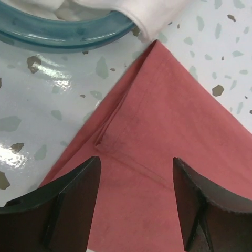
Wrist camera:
Which is closer to the hand's fingertips, the salmon-red cloth t-shirt near 186,126 or the translucent teal plastic basket near 44,37?
The translucent teal plastic basket.
Along the gripper's pointing direction, how far is the fingertip plane from the white cloth t-shirt near 149,13?
70mm.
In this picture, the white cloth t-shirt near 149,13 is left of the gripper or right?
Right.
